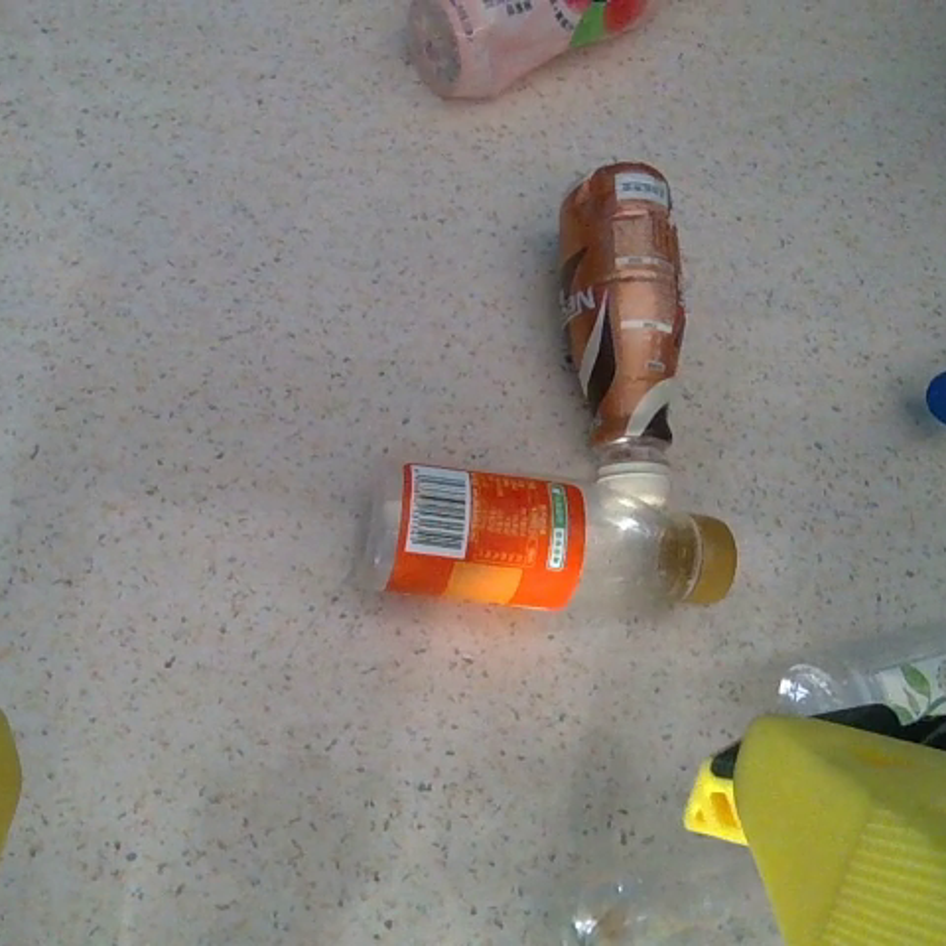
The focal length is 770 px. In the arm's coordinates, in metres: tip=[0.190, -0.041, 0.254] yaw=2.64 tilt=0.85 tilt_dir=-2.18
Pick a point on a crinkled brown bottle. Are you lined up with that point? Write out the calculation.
Crinkled brown bottle: at (619, 296)
Spot straight below the gripper: (307, 764)
Error right in the picture ≈ 0.135 m
Error up in the picture ≈ 0.203 m
Picture right, in the arm's axes = (cos(yaw), sin(yaw)) = (cos(2.64), sin(2.64)) = (-0.877, 0.481)
Picture up, in the arm's axes = (-sin(yaw), cos(yaw)) = (-0.481, -0.877)
Move = error right · picture right + error up · picture up = 0.135 · (-0.877, 0.481) + 0.203 · (-0.481, -0.877) = (-0.216, -0.113) m
Goal = tip + move = (0.190, -0.041) + (-0.216, -0.113) = (-0.026, -0.154) m
Length of the move = √((-0.216)² + (-0.113)²) = 0.244 m
Lined up (within 0.02 m)? 0.244 ≥ 0.02, so no
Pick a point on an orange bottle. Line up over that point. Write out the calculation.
Orange bottle: at (491, 539)
Spot straight below the gripper: (307, 764)
Error right in the picture ≈ 0.068 m
Error up in the picture ≈ 0.085 m
Picture right, in the arm's axes = (cos(yaw), sin(yaw)) = (cos(2.64), sin(2.64)) = (-0.877, 0.481)
Picture up, in the arm's axes = (-sin(yaw), cos(yaw)) = (-0.481, -0.877)
Move = error right · picture right + error up · picture up = 0.068 · (-0.877, 0.481) + 0.085 · (-0.481, -0.877) = (-0.101, -0.042) m
Goal = tip + move = (0.190, -0.041) + (-0.101, -0.042) = (0.089, -0.083) m
Length of the move = √((-0.101)² + (-0.042)²) = 0.109 m
Lined up before the move (within 0.02 m)? 0.109 ≥ 0.02, so no
